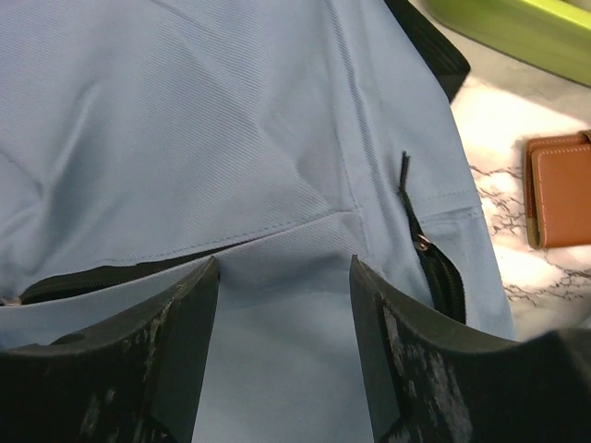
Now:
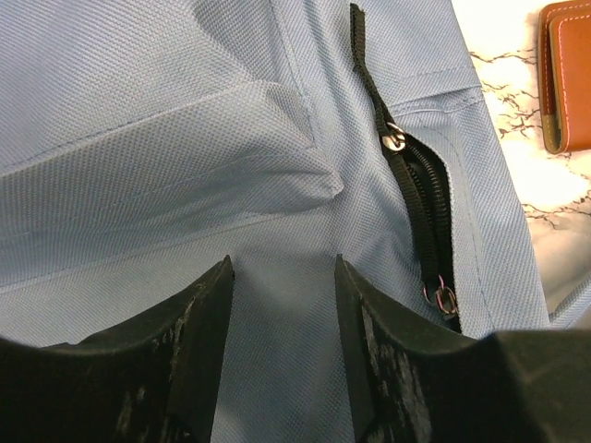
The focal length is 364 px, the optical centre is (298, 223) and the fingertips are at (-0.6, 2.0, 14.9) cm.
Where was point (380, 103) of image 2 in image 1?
[414, 219]
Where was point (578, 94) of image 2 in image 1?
[553, 208]
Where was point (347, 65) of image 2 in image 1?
[393, 189]
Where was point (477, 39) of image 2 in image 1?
[478, 155]
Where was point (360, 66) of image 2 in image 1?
[403, 192]
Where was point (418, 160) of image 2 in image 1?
[438, 261]
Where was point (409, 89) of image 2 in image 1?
[432, 206]
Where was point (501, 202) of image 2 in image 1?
[494, 296]
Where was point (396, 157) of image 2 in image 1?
[424, 256]
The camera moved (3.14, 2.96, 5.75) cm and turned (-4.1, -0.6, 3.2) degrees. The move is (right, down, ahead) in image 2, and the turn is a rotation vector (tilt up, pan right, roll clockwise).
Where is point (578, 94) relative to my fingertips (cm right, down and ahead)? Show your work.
In image 1: (553, 208)
Lens distortion: small
Corrected for the turn = (553, 208) rotated by (4.1, 0.6, -3.2) degrees = (559, 167)
Disparity in y = 167 − 94 = 73 px
Pixels from centre = 167 − 223 = -56 px
Depth = (focal length × move down − pixels from centre × move ahead) ÷ disparity = (364 × 2.96 − (-56) × 5.75) ÷ 73 = (1077.44 − (-322)) ÷ 73 = 1399.44 ÷ 73 = 19.2 cm
Right of the camera ≈ 15.0 cm
Down from the camera ≈ -6.9 cm
Offset = (right, down, depth) − fingertips = (15.0, -6.9, 19.2) − (-0.6, 2.0, 14.9) = (15.6, -8.9, 4.3) cm
If I closed now, would that point be between the fingertips? no
